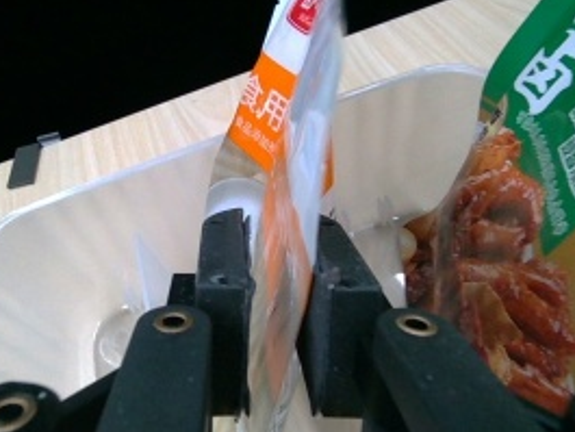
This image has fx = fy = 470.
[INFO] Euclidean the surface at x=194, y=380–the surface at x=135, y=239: 7.2 inches
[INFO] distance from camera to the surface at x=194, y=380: 2.2 inches
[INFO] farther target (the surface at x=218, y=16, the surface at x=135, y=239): The surface at x=218, y=16
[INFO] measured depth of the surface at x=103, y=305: 10.0 inches
